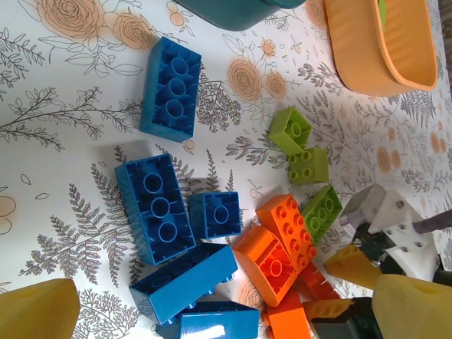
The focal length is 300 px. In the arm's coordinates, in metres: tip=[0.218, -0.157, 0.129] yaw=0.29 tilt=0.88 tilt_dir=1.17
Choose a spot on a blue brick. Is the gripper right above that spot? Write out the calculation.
Blue brick: at (172, 289)
Where the gripper would land: (111, 265)
Error right in the image ≈ 0.026 m
Error up in the image ≈ -0.013 m
Image right, in the arm's axes = (cos(yaw), sin(yaw)) = (cos(0.29), sin(0.29)) = (0.958, 0.286)
Image up, in the arm's axes = (-sin(yaw), cos(yaw)) = (-0.286, 0.958)
Move = error right * image right + error up * image up = 0.026 * (0.958, 0.286) + (-0.013) * (-0.286, 0.958) = (0.029, -0.005) m
Target = tip + move = (0.218, -0.157) + (0.029, -0.005) = (0.247, -0.162) m
Distance to move = sqrt(0.029^2 + (-0.005)^2) = 0.029 m
Lined up (within 0.02 m)? 0.029 >= 0.02, so no
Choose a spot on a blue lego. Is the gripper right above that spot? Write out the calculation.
Blue lego: at (174, 67)
Where the gripper would land: (111, 265)
Error right in the image ≈ 0.030 m
Error up in the image ≈ 0.136 m
Image right, in the arm's axes = (cos(yaw), sin(yaw)) = (cos(0.29), sin(0.29)) = (0.958, 0.286)
Image up, in the arm's axes = (-sin(yaw), cos(yaw)) = (-0.286, 0.958)
Move = error right * image right + error up * image up = 0.030 * (0.958, 0.286) + 0.136 * (-0.286, 0.958) = (-0.010, 0.139) m
Target = tip + move = (0.218, -0.157) + (-0.010, 0.139) = (0.208, -0.018) m
Distance to move = sqrt((-0.010)^2 + 0.139^2) = 0.139 m
Lined up (within 0.02 m)? 0.139 >= 0.02, so no
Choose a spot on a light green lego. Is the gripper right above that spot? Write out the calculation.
Light green lego: at (289, 130)
Where the gripper would land: (111, 265)
Error right in the image ≈ 0.147 m
Error up in the image ≈ 0.112 m
Image right, in the arm's axes = (cos(yaw), sin(yaw)) = (cos(0.29), sin(0.29)) = (0.958, 0.286)
Image up, in the arm's axes = (-sin(yaw), cos(yaw)) = (-0.286, 0.958)
Move = error right * image right + error up * image up = 0.147 * (0.958, 0.286) + 0.112 * (-0.286, 0.958) = (0.109, 0.149) m
Target = tip + move = (0.218, -0.157) + (0.109, 0.149) = (0.327, -0.008) m
Distance to move = sqrt(0.109^2 + 0.149^2) = 0.185 m
Lined up (within 0.02 m)? 0.185 >= 0.02, so no
